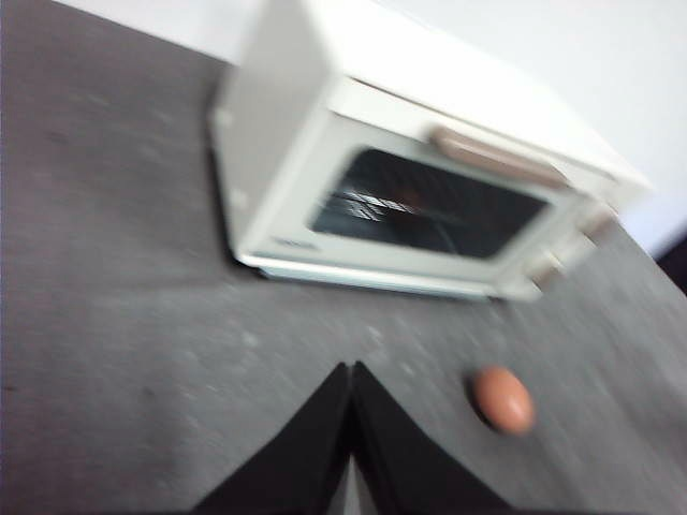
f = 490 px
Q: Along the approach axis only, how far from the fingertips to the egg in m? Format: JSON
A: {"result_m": 0.250}
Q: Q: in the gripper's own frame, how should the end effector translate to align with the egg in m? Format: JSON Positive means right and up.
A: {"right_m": 0.131, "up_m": -0.194}
